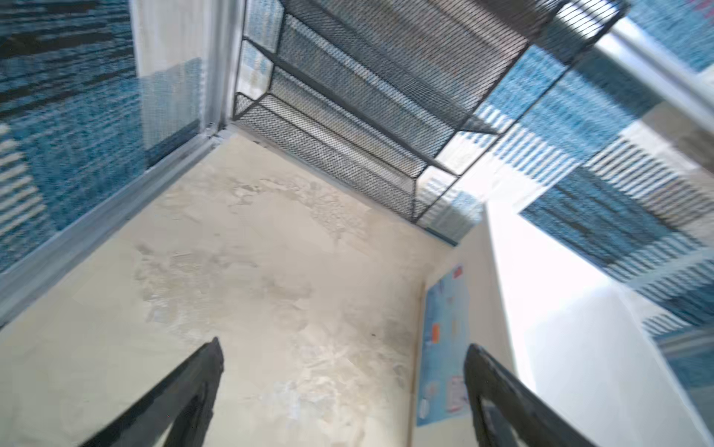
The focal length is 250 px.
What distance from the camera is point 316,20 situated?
390 mm

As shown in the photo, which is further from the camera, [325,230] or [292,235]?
[325,230]

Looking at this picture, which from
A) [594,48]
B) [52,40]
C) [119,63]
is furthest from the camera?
[594,48]

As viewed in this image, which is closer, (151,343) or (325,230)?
(151,343)

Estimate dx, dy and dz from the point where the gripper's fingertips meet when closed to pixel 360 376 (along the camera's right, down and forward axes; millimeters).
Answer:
(22, 131, 208)

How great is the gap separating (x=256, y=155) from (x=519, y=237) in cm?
45.7

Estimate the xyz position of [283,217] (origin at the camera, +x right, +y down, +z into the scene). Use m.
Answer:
(-0.096, 0.003, 0.406)

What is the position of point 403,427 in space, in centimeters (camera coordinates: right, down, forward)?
(7.0, 22.8, 28.7)

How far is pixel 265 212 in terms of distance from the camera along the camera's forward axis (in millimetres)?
396

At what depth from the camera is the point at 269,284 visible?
327 mm

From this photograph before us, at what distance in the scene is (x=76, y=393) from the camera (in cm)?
20.3

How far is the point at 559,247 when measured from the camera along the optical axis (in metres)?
0.362

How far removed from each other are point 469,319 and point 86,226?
475 mm

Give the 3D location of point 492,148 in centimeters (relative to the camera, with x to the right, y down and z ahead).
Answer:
(27.5, -11.5, 45.9)

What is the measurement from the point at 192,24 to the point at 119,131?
176mm

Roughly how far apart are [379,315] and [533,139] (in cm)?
39.0

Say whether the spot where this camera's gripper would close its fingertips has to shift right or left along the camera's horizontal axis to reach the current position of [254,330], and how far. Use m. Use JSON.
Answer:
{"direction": "left", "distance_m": 0.100}

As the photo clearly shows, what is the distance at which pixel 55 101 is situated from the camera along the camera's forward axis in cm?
24.1

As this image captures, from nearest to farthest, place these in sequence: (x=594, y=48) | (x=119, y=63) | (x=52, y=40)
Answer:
(x=52, y=40), (x=119, y=63), (x=594, y=48)

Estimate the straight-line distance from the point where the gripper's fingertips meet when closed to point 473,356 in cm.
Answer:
5.0

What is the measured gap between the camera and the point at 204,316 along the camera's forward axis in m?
0.274

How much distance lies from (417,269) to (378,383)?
0.209 metres

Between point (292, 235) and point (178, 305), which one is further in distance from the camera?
point (292, 235)

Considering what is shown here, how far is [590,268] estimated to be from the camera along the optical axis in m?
0.358

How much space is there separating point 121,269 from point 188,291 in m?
0.070

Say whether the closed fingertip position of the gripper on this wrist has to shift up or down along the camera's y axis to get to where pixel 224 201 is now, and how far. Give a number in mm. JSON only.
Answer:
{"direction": "up", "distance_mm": 71}

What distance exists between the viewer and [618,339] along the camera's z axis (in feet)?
1.014
